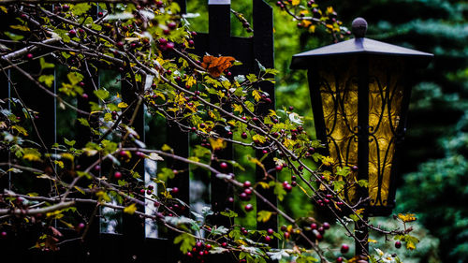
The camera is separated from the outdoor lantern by 1.3 metres.
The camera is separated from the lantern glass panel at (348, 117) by 1.3 metres.
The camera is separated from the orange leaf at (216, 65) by 1.2 metres.
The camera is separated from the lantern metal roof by 1.3 metres.
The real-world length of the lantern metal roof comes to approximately 0.3 metres.
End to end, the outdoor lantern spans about 0.4 metres.
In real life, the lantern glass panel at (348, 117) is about 0.3 metres long.
